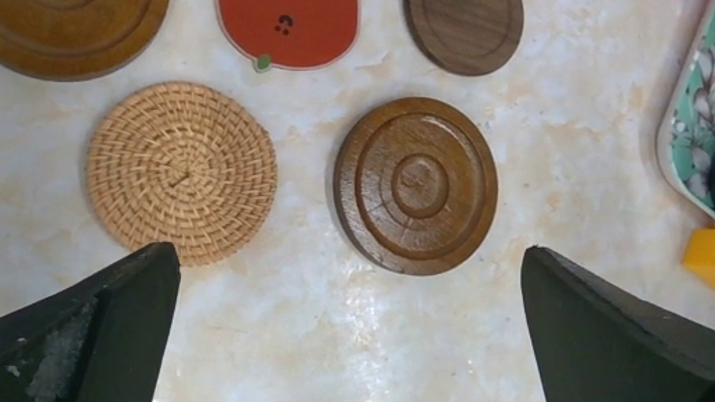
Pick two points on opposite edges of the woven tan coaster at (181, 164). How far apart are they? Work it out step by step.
True size ≈ 9.8 cm
Edges: (91, 145), (272, 198)
Apparent size = √((272 − 91)² + (198 − 145)²) = 189 px
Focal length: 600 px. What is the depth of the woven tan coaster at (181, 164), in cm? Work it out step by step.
Distance from the camera = focal length × true size / apparent size = 600 × 9.8 / 189 = 31.1 cm
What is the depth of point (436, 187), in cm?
37.6
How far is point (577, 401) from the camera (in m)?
0.112
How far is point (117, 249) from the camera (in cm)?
31.1
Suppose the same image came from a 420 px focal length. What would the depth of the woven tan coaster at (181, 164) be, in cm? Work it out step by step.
Distance from the camera = focal length × true size / apparent size = 420 × 9.8 / 189 = 21.8 cm
